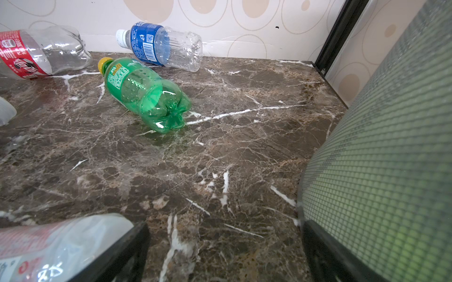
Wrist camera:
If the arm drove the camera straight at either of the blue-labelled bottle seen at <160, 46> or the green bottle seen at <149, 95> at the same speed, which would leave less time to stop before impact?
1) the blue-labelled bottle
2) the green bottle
2
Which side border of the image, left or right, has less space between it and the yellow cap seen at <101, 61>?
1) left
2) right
1
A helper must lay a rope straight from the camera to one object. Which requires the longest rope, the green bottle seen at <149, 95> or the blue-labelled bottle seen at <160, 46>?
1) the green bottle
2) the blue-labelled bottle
2
